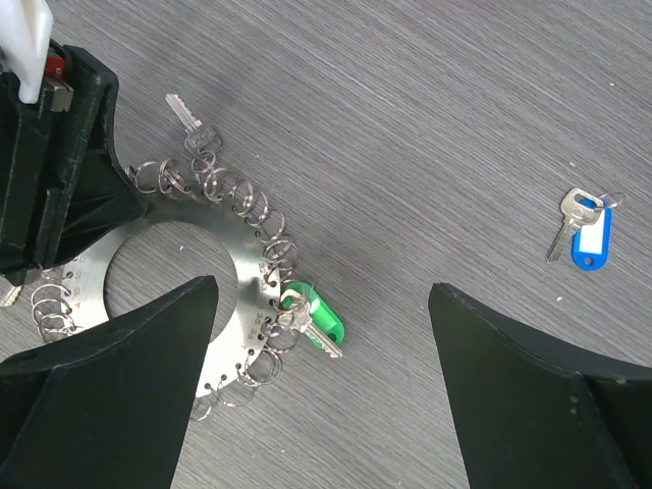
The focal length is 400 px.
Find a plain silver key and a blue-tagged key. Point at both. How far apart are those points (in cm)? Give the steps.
Plain silver key: at (578, 216), depth ≈ 26.0 cm
Blue-tagged key: at (592, 239), depth ≈ 26.0 cm
Difference in the image plane ≈ 1.8 cm
Depth difference = 26.0 - 26.0 = 0.0 cm
Total distance = √(difference in the image plane² + depth difference²) = √(1.8² + 0.0²) = 1.8 cm
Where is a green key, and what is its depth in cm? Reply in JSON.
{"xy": [322, 315], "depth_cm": 25.4}
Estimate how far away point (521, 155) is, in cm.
26.6
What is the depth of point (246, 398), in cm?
25.1
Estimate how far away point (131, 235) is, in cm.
25.8
